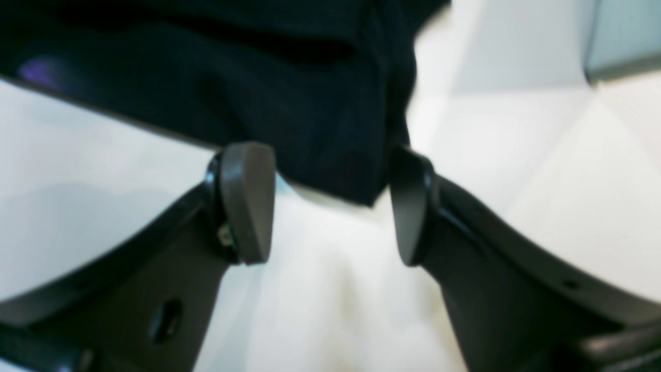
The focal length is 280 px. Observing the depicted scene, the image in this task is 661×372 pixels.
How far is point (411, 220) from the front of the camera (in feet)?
0.31

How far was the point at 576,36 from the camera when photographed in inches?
10.54

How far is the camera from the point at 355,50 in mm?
202

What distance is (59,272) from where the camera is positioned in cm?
16.3

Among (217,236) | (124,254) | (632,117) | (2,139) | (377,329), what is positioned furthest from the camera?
(632,117)

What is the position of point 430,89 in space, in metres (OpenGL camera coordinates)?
(0.080, 0.078, -0.227)

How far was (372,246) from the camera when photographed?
8.61 inches

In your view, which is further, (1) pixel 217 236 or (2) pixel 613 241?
(2) pixel 613 241

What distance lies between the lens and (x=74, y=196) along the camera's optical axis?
164 mm

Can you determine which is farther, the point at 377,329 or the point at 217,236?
the point at 377,329

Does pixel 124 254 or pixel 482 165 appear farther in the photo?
pixel 482 165

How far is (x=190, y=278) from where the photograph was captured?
75mm

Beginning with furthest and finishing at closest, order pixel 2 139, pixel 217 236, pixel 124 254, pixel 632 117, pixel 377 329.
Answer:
1. pixel 632 117
2. pixel 377 329
3. pixel 2 139
4. pixel 217 236
5. pixel 124 254

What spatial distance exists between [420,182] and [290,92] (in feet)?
0.44

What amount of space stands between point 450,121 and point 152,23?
22.0cm

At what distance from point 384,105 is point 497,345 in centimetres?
17.0

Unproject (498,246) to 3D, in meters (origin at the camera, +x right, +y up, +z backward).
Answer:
(0.037, -0.013, -0.063)

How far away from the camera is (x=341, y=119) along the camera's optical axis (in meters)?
0.20

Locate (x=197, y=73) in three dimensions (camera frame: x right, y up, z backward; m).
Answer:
(-0.084, 0.071, -0.178)

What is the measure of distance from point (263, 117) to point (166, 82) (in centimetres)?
6.1

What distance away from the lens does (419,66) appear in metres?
0.22

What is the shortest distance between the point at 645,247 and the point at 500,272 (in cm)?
40.8

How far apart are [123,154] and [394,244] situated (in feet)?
0.64
